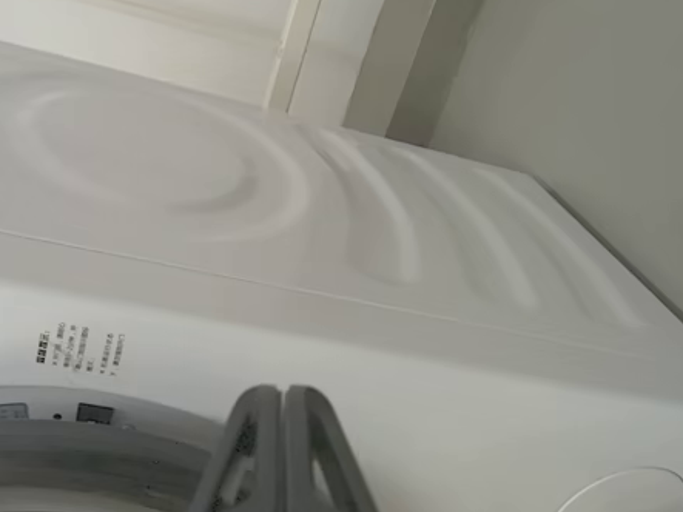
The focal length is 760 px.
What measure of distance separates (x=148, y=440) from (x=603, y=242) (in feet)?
1.661

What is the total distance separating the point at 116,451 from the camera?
1.225ft

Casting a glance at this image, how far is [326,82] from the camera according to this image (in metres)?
1.241

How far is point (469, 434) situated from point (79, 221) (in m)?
0.268

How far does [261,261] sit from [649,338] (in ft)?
0.923

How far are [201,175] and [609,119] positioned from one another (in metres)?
0.433

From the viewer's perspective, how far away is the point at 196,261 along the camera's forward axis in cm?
43.9

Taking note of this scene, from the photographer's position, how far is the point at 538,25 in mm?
927

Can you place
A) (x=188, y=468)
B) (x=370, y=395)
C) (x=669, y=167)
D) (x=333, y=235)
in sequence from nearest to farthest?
1. (x=188, y=468)
2. (x=370, y=395)
3. (x=333, y=235)
4. (x=669, y=167)

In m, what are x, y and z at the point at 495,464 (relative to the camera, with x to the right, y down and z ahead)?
(0.096, 0.132, 0.480)

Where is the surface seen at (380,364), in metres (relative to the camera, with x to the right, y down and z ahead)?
(0.022, 0.062, 0.426)

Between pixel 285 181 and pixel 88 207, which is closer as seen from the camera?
pixel 88 207

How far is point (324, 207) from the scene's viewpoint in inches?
22.37

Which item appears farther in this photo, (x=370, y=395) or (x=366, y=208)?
(x=366, y=208)

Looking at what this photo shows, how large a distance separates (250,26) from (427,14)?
0.885ft

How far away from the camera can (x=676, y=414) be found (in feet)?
1.601

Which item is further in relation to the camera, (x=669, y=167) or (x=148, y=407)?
(x=669, y=167)

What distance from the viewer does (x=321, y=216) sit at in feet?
1.808

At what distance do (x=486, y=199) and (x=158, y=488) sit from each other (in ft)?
1.416

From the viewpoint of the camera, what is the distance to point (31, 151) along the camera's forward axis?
1.623 ft

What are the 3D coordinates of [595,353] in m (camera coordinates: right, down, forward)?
(0.163, 0.064, 0.501)

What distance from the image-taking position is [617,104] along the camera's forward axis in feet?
2.518

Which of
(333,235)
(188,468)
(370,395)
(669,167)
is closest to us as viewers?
(188,468)
